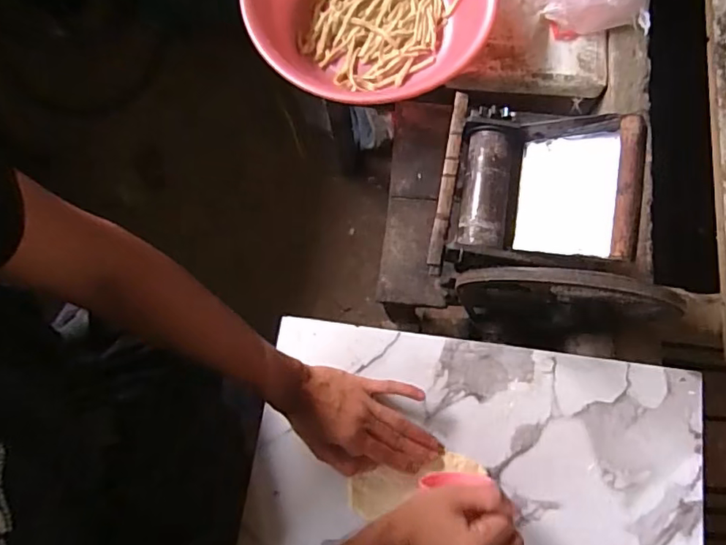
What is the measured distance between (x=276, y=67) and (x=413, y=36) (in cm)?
26.8

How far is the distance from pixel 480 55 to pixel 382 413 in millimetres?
698

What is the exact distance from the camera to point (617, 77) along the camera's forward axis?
93.1cm

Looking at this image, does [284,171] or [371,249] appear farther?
[284,171]

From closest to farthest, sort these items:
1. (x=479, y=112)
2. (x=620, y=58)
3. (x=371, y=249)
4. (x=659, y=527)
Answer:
(x=659, y=527) → (x=479, y=112) → (x=620, y=58) → (x=371, y=249)

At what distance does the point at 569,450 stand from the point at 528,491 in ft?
0.210

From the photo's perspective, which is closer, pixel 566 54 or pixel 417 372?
pixel 417 372

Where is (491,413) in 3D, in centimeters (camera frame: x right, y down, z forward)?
(14.9, 15.9, 60.7)

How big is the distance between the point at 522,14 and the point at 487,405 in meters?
0.745

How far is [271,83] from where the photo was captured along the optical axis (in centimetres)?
167.7

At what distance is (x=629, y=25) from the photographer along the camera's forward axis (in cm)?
92.7

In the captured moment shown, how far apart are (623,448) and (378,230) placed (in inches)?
40.04

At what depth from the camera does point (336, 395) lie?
0.586 meters

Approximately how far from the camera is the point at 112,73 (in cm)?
170.4

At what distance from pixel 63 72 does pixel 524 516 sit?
1751 mm

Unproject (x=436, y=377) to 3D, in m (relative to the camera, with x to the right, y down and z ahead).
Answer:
(0.087, 0.119, 0.621)

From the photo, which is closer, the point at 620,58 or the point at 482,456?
the point at 482,456

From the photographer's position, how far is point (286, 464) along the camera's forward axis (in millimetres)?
619

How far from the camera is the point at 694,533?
56.7 cm

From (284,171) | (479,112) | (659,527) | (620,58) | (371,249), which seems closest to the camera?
(659,527)

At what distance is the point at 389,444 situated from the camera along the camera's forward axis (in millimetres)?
581

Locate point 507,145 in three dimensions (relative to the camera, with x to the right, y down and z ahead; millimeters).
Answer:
(184, -160, 654)

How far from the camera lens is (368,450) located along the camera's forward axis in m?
0.574
